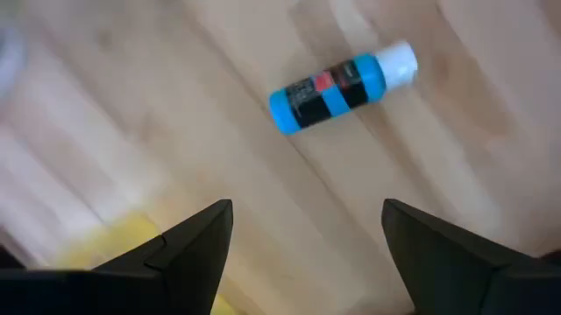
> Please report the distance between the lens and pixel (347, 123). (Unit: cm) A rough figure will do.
23
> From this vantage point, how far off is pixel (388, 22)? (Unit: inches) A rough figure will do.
8
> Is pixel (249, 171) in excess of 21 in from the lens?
No
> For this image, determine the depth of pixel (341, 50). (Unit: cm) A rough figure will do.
21
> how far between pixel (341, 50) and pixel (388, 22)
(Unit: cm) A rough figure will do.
4
